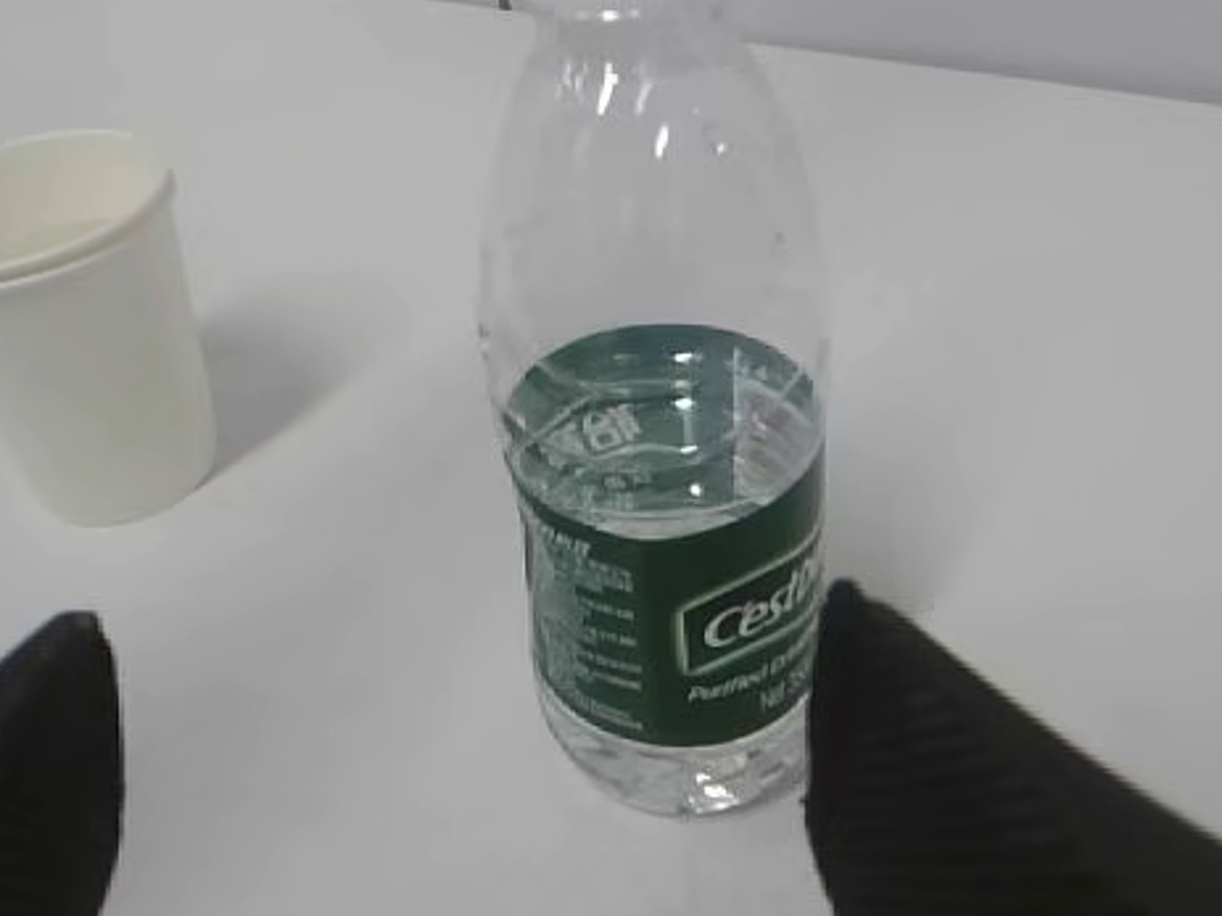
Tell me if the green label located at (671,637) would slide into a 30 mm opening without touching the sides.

no

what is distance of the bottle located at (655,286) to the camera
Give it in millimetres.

~193 mm

